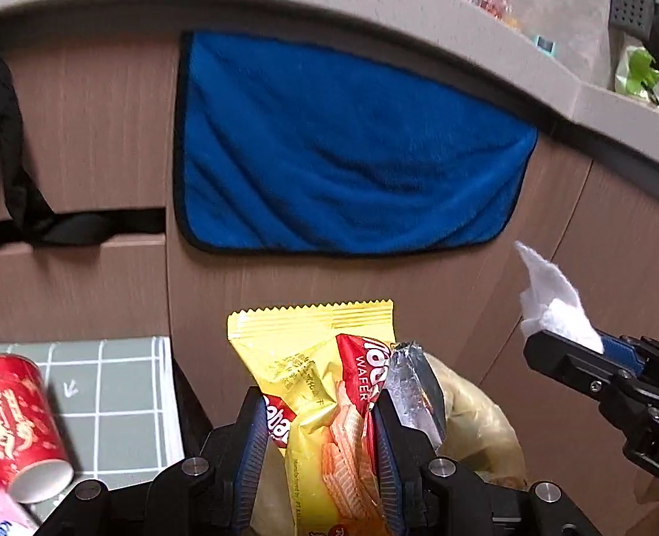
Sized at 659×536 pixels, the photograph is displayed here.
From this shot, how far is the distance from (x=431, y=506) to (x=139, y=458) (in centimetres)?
21.4

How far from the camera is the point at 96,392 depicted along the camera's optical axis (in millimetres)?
224

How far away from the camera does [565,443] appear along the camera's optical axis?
337 millimetres

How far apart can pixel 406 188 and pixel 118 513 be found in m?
0.306

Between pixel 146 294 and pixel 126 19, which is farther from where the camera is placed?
pixel 146 294

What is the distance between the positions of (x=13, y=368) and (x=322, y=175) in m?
0.264

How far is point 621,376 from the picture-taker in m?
0.100

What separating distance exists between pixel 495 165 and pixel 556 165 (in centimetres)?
11.2

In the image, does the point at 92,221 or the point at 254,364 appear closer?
the point at 254,364

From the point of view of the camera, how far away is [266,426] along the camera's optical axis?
0.334 feet

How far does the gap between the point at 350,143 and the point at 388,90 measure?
5.3 cm

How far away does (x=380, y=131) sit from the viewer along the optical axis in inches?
10.64

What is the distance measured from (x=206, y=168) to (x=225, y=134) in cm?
2.7

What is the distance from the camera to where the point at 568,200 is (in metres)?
0.357

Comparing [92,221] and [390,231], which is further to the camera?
[390,231]

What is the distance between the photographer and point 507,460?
0.248 meters

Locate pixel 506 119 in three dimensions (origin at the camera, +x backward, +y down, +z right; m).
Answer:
(-0.312, -0.152, 0.178)

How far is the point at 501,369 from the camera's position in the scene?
45.2 centimetres

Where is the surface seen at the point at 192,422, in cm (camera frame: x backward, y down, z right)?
(-33.6, 16.0, -14.4)

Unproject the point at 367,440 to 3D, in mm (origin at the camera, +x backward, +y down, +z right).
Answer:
(-102, 52, 12)

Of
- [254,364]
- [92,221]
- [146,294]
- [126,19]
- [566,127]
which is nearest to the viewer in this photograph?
[254,364]

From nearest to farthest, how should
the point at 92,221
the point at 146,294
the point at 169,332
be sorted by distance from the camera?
the point at 92,221 → the point at 146,294 → the point at 169,332

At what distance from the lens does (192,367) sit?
1.093ft
